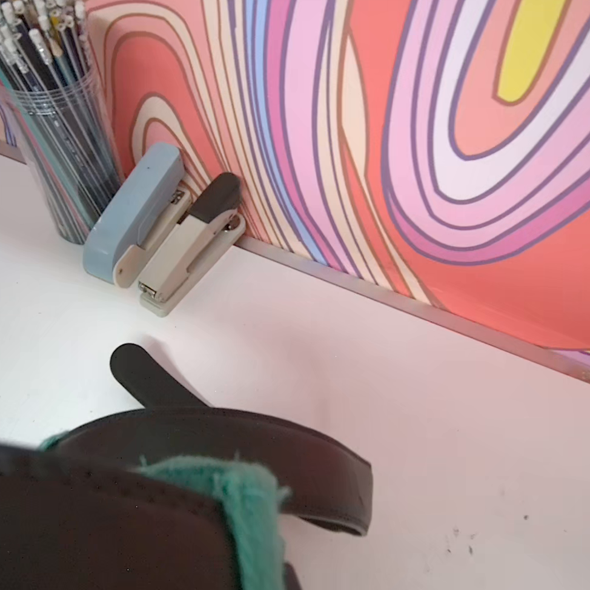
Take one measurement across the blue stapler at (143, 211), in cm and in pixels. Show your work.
Real size ≈ 14.8 cm
Opposite edges: (97, 277), (181, 159)
Size in pixels = sqrt((181 - 97)^2 + (277 - 159)^2) = 145 px
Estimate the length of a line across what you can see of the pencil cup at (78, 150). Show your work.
Real size ≈ 7.9 cm
Opposite edges: (31, 168), (110, 138)
Size in pixels = sqrt((110 - 31)^2 + (168 - 138)^2) = 85 px
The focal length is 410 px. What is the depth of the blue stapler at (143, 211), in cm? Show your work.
Distance = focal length * real size / size in pixels = 410 * 14.8 / 145 = 41.8 cm
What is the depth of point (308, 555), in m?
0.301
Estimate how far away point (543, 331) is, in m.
0.414
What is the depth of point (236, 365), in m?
0.379
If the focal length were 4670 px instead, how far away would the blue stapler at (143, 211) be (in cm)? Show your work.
Distance = focal length * real size / size in pixels = 4670 * 14.8 / 145 = 476.7 cm
